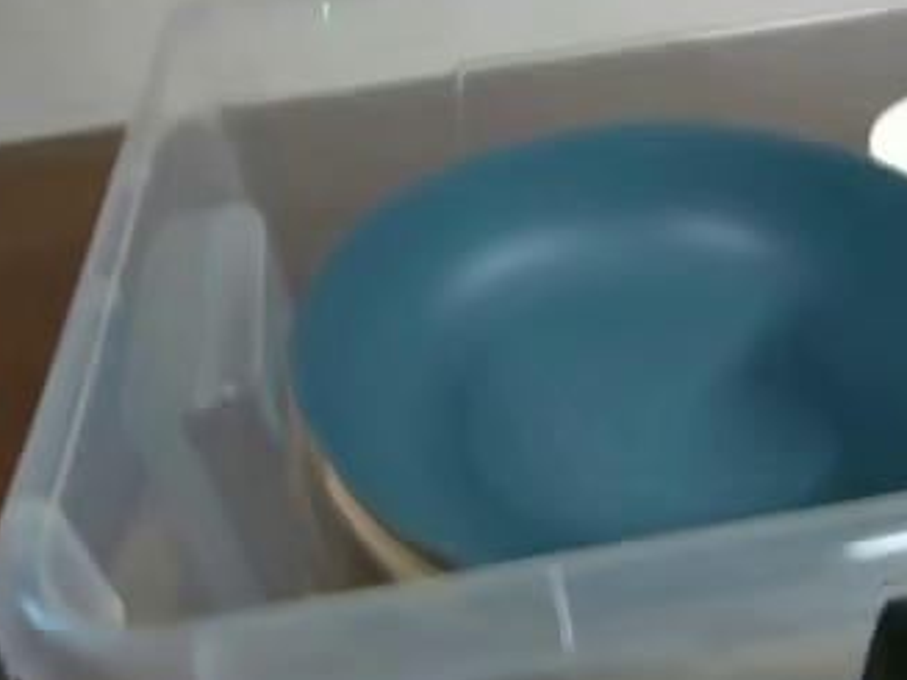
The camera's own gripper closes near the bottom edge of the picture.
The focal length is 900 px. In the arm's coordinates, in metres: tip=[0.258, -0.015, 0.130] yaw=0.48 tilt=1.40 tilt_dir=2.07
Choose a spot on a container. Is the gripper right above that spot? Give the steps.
Container: at (730, 34)
Spot straight below the gripper: below the picture
Offset right in the picture ≈ 0.103 m
Offset up in the picture ≈ 0.286 m
Picture right, in the arm's axes = (cos(yaw), sin(yaw)) = (cos(0.48), sin(0.48)) = (0.887, 0.462)
Picture up, in the arm's axes = (-sin(yaw), cos(yaw)) = (-0.462, 0.887)
Move = offset right × picture right + offset up × picture up = 0.103 × (0.887, 0.462) + 0.286 × (-0.462, 0.887) = (-0.041, 0.301) m
Goal = tip + move = (0.258, -0.015) + (-0.041, 0.301) = (0.217, 0.286) m
Distance to move = √((-0.041)² + 0.301²) = 0.304 m
Lined up (within 0.02 m)? 0.304 ≥ 0.02, so no
